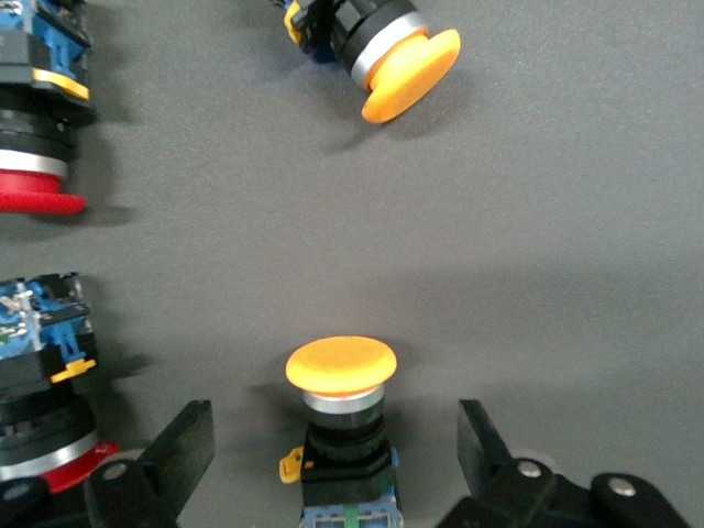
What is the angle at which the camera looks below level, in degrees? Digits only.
83
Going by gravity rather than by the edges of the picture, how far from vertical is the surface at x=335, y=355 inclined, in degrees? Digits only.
11
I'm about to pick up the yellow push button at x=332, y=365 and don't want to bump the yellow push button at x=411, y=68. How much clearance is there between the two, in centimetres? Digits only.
7.7
